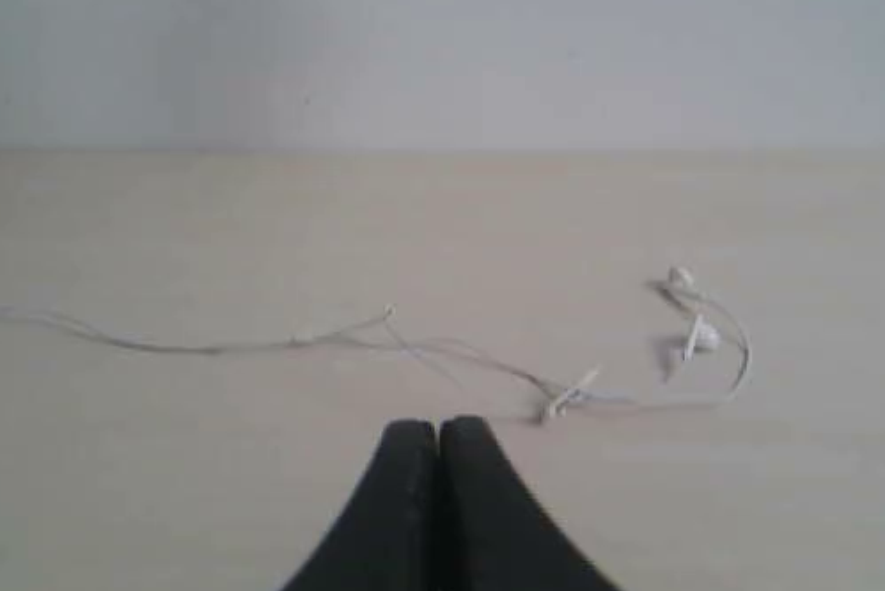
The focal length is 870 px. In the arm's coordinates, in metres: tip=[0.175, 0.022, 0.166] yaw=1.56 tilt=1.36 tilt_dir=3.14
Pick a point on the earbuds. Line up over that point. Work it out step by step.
Earbuds: at (703, 338)
Going straight down, the gripper lands: below the image
Gap right in the image ≈ 0.155 m
Gap up in the image ≈ 0.292 m
Image right, in the arm's axes = (cos(yaw), sin(yaw)) = (cos(1.56), sin(1.56)) = (0.011, 1.000)
Image up, in the arm's axes = (-sin(yaw), cos(yaw)) = (-1.000, 0.011)
Move = gap right * image right + gap up * image up = 0.155 * (0.011, 1.000) + 0.292 * (-1.000, 0.011) = (-0.290, 0.158) m
New position = tip + move = (0.175, 0.022) + (-0.290, 0.158) = (-0.115, 0.180) m
Distance to move = sqrt((-0.290)^2 + 0.158^2) = 0.330 m
Already lined up (within 0.02 m)? 0.330 >= 0.02, so no
